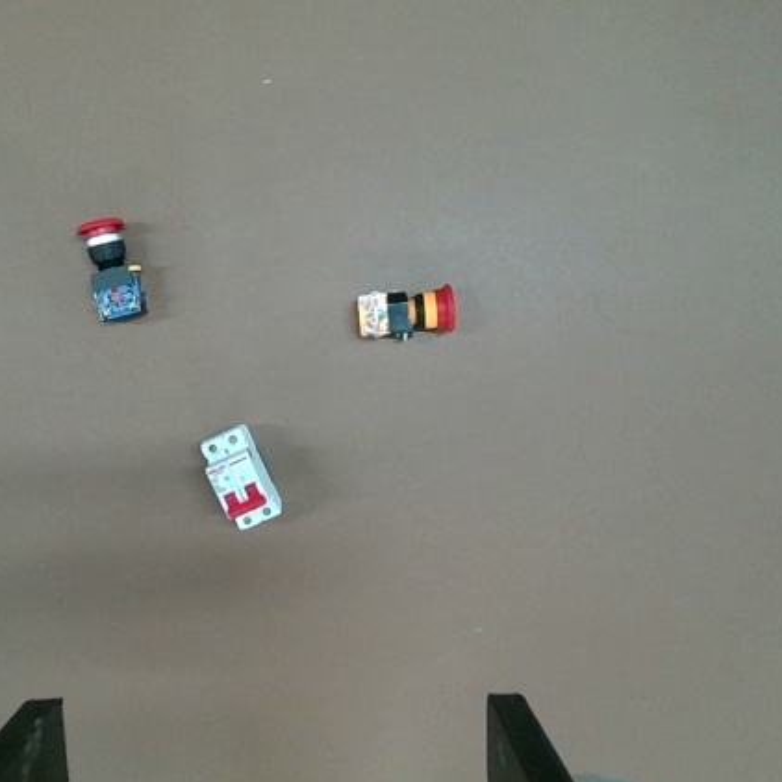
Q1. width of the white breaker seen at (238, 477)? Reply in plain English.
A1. For the white breaker seen at (238, 477), the width is 43 mm.

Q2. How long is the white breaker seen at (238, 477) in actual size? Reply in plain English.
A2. At its longest, the white breaker seen at (238, 477) measures roughly 78 mm.

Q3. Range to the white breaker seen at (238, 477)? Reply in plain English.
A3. Measured from the camera, the white breaker seen at (238, 477) is 550 mm away.

